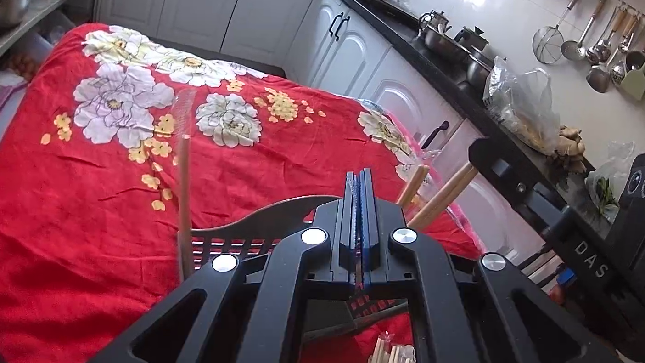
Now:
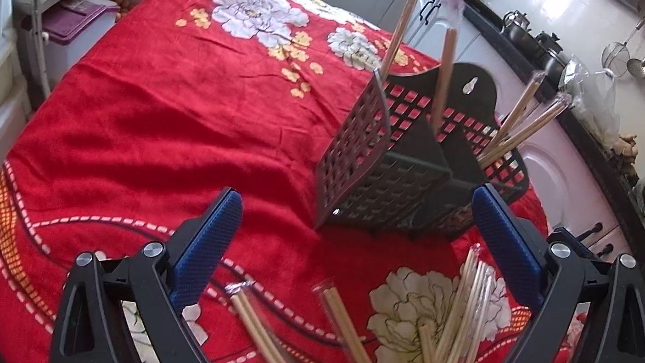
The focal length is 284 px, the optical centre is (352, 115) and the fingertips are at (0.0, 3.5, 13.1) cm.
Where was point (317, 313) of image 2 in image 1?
out of view
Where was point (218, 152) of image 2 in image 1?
[91, 301]
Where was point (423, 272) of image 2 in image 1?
out of view
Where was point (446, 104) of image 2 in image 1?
[278, 237]
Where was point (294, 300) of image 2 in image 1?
out of view
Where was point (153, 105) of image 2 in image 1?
[33, 260]
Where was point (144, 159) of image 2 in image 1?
[43, 316]
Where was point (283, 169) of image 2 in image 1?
[148, 311]
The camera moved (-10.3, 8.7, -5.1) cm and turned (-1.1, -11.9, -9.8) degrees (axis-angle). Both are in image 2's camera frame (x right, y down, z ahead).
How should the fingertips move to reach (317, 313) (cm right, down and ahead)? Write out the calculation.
In image 1: out of view, so can't triangulate
Estimated depth ~ 16.9 cm
Right of the camera ~ -2.5 cm
Down from the camera ~ 14.4 cm
Offset = (right, down, depth) - fingertips = (-2.5, 14.4, 16.9) - (0.0, 3.5, 13.1) = (-2.5, 10.9, 3.8) cm
Is that point where the fingertips would close? no
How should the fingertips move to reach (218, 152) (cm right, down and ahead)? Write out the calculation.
In image 1: (91, 301)
Lens distortion: too large to triangulate
Estimated depth ~ 21.7 cm
Right of the camera ~ -11.2 cm
Down from the camera ~ 3.1 cm
Offset = (right, down, depth) - fingertips = (-11.2, 3.1, 21.7) - (0.0, 3.5, 13.1) = (-11.2, -0.4, 8.6) cm
Is that point where the fingertips would close? no
